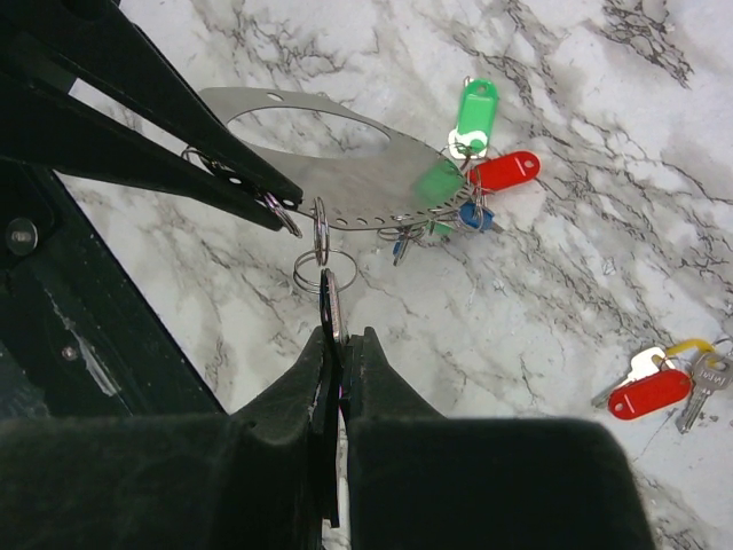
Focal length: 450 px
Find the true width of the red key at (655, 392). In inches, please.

0.8 in.

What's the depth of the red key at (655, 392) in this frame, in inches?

10.8 in.

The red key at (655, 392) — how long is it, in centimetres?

5.0 cm.

